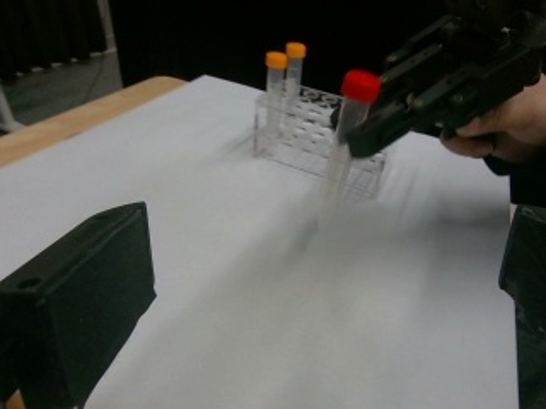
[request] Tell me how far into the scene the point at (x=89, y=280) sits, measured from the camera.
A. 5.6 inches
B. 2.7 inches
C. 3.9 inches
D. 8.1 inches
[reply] B
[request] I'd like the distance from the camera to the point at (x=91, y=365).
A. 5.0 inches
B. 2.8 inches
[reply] B
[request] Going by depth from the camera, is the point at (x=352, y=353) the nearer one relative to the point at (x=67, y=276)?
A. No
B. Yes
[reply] A
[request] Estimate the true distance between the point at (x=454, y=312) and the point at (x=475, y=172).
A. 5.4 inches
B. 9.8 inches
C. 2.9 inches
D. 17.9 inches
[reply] B
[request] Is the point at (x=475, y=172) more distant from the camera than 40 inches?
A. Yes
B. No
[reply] B
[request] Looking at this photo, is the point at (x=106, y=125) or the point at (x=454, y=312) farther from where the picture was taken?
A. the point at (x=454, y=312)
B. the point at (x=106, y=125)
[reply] B
